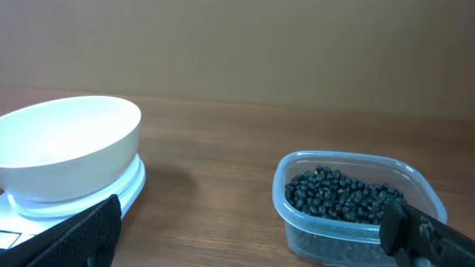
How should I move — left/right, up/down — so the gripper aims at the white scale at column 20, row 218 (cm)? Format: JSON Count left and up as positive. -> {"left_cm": 25.0, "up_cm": -15.2}
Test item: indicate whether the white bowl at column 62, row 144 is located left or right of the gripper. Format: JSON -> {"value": "left"}
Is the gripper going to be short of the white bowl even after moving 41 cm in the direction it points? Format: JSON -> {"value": false}
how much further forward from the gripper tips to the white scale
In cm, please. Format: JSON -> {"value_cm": 14.4}
